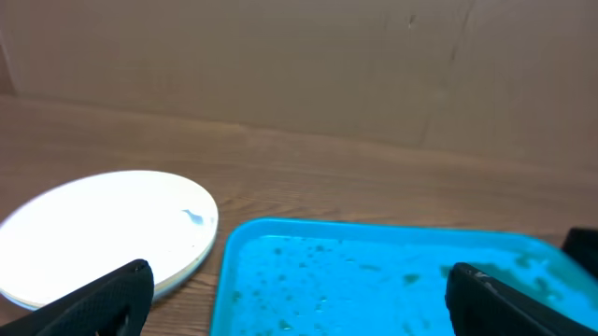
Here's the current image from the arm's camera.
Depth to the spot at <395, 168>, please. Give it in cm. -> 54.6
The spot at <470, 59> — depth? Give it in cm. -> 57.0
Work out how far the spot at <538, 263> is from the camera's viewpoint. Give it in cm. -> 37.3
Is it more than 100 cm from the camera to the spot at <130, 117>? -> no
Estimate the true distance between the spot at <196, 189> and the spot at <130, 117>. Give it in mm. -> 312
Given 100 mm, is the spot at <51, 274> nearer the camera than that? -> no
